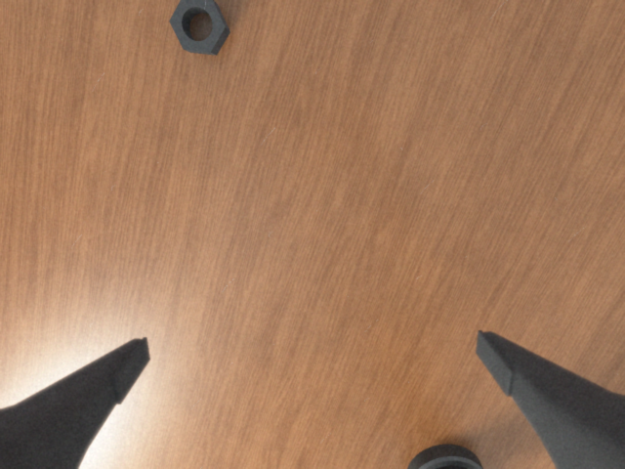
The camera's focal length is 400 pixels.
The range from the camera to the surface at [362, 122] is 0.35 meters.
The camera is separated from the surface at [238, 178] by 0.37 meters.
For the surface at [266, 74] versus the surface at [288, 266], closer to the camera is the surface at [266, 74].
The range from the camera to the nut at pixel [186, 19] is 0.32 meters.
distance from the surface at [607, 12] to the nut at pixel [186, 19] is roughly 0.34 meters
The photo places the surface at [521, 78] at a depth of 0.34 meters.
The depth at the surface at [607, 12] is 0.32 meters.
